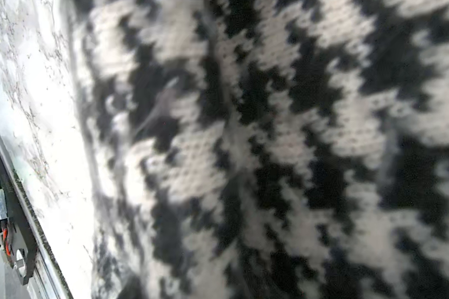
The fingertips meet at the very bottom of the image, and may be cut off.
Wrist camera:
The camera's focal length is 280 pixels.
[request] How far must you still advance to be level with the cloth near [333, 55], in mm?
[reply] 13
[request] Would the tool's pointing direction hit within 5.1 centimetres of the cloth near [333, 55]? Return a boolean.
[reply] false
